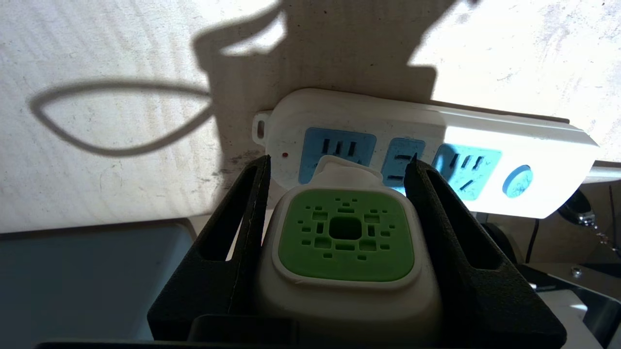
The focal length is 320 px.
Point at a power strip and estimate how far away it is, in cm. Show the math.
Pixel: (512, 160)
Endpoints: (252, 133), (588, 173)
Apparent span = √((588 - 252)² + (173 - 133)²) = 338 px
Physical span ≈ 17.9 cm
Distance from the camera = focal length × physical span / apparent span = 320 × 17.9 / 338 = 16.9 cm
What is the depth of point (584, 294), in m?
0.337
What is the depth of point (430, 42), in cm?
15.2
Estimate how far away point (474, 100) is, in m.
0.169
